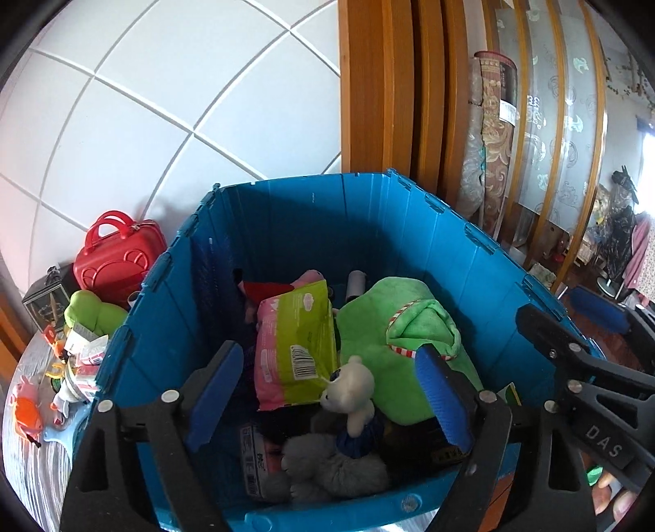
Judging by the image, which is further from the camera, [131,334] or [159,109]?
[159,109]

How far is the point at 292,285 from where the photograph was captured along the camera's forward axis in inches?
20.86

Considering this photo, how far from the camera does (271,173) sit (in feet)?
2.339

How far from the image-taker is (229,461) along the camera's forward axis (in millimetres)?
247

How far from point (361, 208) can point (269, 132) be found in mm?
368

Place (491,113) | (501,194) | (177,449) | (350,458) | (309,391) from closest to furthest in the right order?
(177,449) < (350,458) < (309,391) < (491,113) < (501,194)

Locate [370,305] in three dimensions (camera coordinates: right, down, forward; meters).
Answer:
(0.056, 0.036, 0.316)

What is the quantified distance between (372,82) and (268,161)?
0.395 meters

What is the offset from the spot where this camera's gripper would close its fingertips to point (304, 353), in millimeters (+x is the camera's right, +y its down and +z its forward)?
(-23, 49, 136)

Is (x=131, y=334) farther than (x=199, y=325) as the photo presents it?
No

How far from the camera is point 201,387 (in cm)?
7.5

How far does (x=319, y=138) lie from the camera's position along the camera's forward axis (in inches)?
27.89

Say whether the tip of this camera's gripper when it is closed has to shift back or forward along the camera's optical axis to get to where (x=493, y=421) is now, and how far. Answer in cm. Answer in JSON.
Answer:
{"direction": "back", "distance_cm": 7.6}

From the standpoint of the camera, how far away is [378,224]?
58.8cm

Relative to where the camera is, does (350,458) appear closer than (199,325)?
Yes

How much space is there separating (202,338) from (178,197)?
53.9cm

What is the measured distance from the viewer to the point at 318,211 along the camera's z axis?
0.560 meters

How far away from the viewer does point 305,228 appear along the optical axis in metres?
0.577

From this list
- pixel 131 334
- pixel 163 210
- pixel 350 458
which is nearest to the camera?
pixel 131 334

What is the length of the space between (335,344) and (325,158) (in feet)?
2.162

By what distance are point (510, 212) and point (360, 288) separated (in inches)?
41.73

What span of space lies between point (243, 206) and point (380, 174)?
0.318 metres

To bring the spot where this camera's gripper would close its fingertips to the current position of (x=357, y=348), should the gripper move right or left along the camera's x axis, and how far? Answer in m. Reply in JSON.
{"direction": "right", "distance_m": 0.036}

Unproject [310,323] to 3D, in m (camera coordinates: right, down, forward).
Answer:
(-0.019, 0.055, 0.294)

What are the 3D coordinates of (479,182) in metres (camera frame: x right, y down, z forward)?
(0.609, -0.378, 0.816)

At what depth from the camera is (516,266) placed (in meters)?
0.210

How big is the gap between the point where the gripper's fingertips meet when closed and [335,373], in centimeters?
10.0
